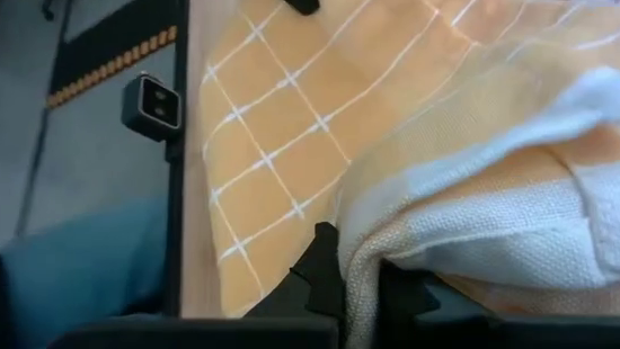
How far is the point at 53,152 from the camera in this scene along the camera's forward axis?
1.921m

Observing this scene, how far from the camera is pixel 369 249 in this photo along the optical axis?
0.078 m

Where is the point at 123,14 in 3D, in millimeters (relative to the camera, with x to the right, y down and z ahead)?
(-1028, -887, 2067)

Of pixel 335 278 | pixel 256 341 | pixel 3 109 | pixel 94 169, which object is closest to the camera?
pixel 256 341

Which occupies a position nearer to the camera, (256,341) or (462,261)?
(256,341)

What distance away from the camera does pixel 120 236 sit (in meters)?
0.616

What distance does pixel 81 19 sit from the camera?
2300mm

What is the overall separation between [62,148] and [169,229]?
193.3 cm

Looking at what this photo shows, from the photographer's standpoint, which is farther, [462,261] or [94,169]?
[94,169]

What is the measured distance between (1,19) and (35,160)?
1814mm

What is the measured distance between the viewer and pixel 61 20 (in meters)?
2.442

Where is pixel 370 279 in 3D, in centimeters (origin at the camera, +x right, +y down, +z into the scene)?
(1.3, 2.2, 7.7)

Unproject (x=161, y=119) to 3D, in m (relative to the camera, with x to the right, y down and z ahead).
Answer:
(-0.137, -0.050, 0.344)

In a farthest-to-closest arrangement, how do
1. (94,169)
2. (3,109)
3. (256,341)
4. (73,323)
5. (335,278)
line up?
(3,109) → (94,169) → (73,323) → (335,278) → (256,341)

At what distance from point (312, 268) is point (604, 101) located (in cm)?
7.6

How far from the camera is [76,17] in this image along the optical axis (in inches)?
92.83

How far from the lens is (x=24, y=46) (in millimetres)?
2593

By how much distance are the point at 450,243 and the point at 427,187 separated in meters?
0.013

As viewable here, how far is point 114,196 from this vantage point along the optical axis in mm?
1557

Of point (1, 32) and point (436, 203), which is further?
point (1, 32)

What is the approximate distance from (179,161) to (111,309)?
396mm

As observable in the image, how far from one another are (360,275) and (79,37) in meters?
2.689

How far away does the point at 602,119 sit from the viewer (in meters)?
0.080
